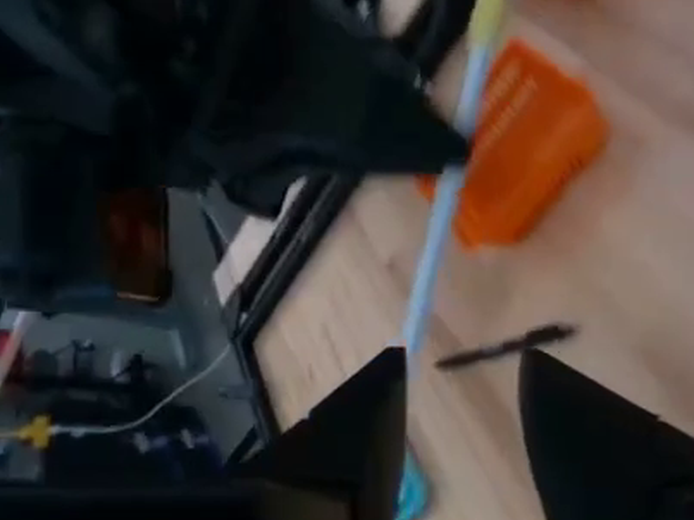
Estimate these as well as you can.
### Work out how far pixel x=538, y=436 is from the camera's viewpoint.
Looking through the camera, pixel x=538, y=436 is about 90 mm away.

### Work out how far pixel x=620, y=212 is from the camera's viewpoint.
Looking through the camera, pixel x=620, y=212 is about 404 mm away.

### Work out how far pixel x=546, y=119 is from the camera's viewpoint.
Looking through the camera, pixel x=546, y=119 is about 479 mm away.

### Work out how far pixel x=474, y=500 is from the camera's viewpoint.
Looking through the camera, pixel x=474, y=500 is about 444 mm away.

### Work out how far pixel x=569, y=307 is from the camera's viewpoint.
Looking through the camera, pixel x=569, y=307 is about 419 mm away.

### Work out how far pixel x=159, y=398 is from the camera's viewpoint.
Looking through the camera, pixel x=159, y=398 is about 2859 mm away.

